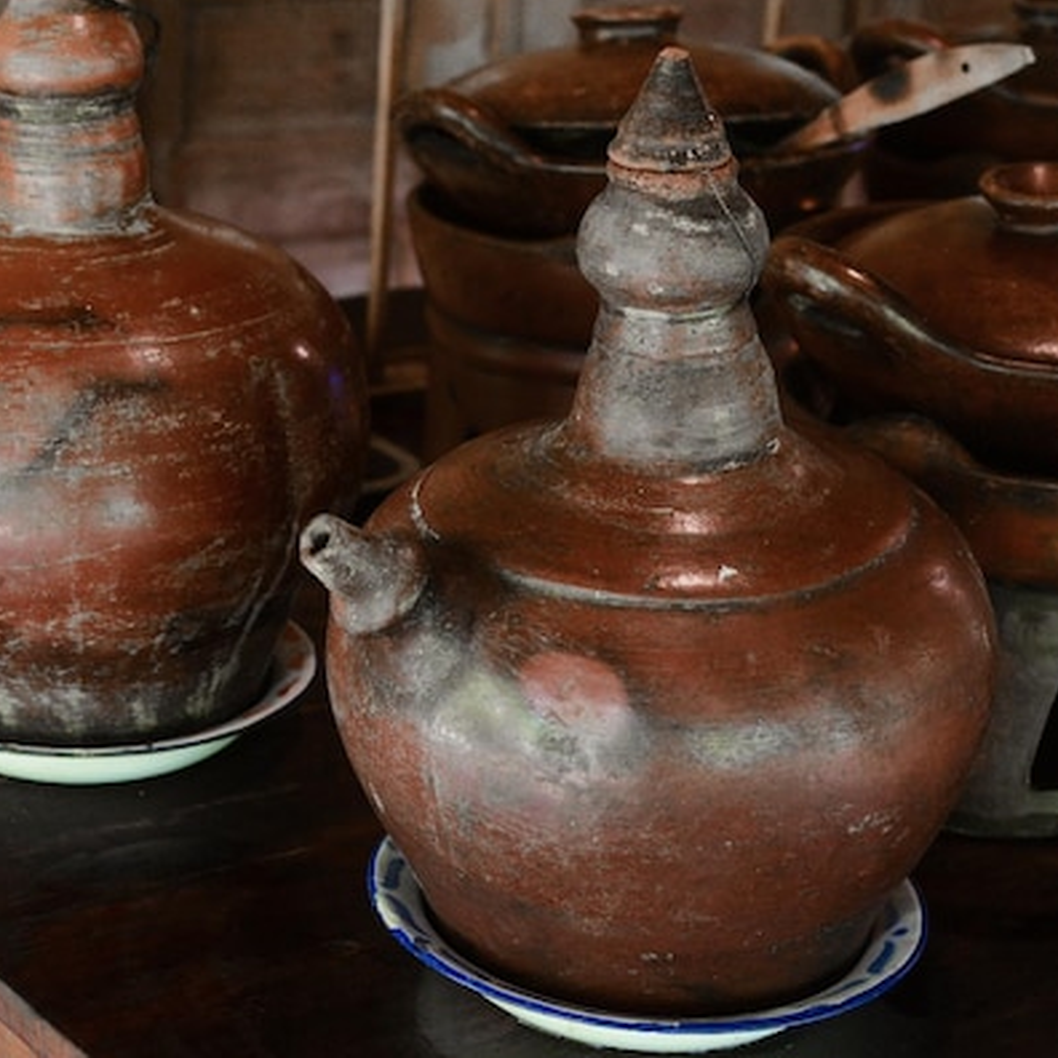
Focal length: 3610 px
(1) Would you mind estimating how wide the clay jug at column 663, row 642 is?
Solution: Approximately 0.24 m
(2) What's the physical length of the clay jug at column 663, row 642?
Solution: Approximately 0.36 m
(3) Of the clay jug at column 663, row 642 and the white ceramic plate at column 73, row 760, which lies nearer to the camera?
Solution: The clay jug
